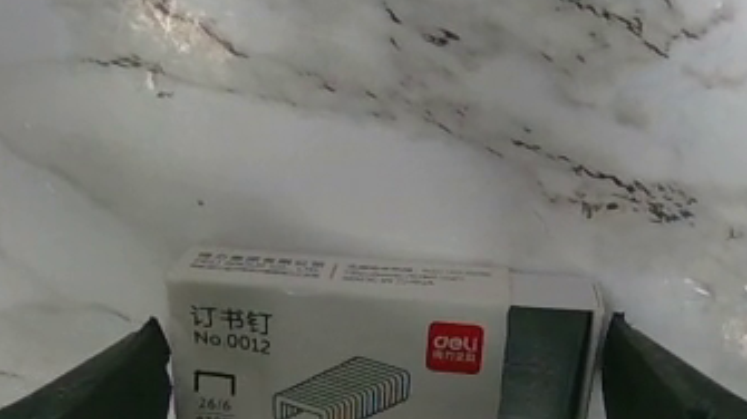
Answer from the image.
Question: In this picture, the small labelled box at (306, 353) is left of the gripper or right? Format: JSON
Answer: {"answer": "left"}

